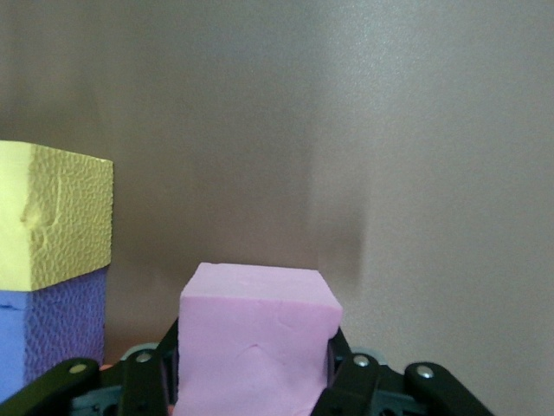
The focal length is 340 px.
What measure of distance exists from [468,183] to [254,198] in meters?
0.12

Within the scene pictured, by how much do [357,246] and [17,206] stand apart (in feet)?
0.51

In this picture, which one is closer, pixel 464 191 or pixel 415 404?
pixel 415 404

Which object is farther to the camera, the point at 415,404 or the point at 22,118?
the point at 22,118

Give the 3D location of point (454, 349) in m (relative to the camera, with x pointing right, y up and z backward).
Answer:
(0.096, -0.075, -0.182)

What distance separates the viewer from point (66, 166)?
0.483ft

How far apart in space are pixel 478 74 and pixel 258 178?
12.8cm

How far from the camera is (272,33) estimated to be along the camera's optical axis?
178 millimetres

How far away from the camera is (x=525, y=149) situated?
0.18 metres

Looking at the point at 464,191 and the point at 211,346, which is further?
the point at 464,191

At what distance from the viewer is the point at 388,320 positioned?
0.601ft

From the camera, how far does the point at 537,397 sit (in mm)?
182

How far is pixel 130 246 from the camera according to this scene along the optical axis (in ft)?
0.61

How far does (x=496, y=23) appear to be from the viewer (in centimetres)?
17.3

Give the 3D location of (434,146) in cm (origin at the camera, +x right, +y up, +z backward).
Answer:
(8.3, 3.5, -17.8)

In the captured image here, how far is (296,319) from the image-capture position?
124 mm

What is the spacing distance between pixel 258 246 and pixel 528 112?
0.523 feet

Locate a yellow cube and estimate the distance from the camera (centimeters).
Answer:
[54, 216], 14.2 centimeters
